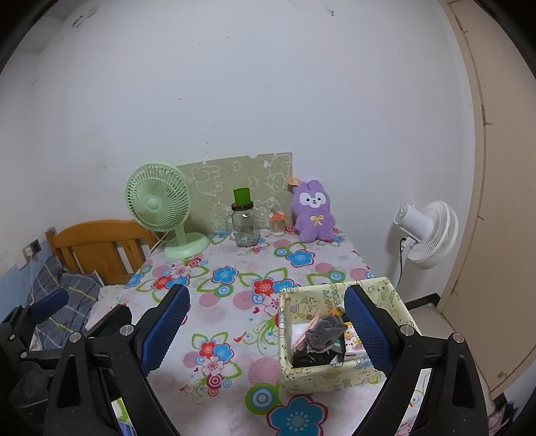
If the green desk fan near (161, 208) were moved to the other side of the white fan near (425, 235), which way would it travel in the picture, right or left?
right
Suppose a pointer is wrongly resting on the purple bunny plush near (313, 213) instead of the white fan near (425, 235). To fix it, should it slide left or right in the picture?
right
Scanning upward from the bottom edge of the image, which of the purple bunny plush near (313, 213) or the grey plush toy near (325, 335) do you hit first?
the grey plush toy
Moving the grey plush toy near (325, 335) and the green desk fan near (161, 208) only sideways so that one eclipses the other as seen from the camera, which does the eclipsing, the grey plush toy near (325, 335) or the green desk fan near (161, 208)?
the grey plush toy
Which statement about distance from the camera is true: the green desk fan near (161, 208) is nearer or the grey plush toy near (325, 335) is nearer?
the grey plush toy is nearer
